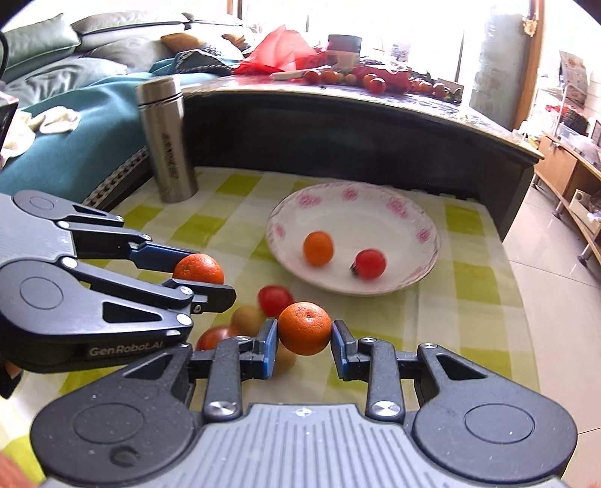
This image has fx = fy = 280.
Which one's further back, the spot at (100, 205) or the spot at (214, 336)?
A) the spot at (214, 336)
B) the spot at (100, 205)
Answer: B
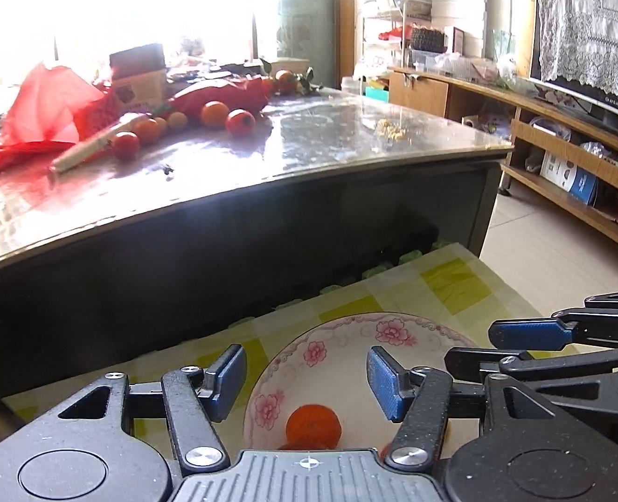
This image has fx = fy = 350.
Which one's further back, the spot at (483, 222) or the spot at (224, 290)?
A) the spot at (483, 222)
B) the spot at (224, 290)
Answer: A
